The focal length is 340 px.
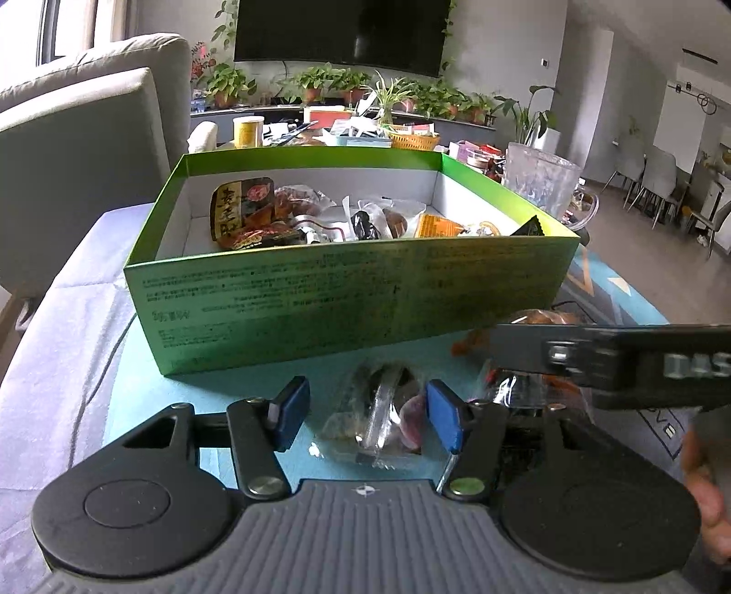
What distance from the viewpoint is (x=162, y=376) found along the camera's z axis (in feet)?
0.53

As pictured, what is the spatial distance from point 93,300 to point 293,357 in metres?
0.17

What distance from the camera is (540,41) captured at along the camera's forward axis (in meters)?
2.26

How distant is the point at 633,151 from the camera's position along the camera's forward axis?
288.0 cm

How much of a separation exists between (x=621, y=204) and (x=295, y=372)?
4729 mm

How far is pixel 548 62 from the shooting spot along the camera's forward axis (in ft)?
8.01

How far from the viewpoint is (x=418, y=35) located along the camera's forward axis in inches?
80.55

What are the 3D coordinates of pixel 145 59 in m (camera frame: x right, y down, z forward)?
(-0.345, -0.387, 0.346)

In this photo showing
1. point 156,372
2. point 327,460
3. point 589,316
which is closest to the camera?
point 327,460

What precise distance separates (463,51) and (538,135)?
1.06m

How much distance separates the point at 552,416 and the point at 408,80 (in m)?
2.90

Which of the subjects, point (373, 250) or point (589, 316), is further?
point (589, 316)

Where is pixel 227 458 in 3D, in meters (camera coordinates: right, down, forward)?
(-0.061, 0.068, 0.133)

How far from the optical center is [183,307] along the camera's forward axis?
142 mm

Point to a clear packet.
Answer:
(379, 416)

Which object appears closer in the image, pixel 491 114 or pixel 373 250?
pixel 373 250

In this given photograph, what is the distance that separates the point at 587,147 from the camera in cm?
320.2

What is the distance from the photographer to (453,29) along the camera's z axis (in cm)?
206.5
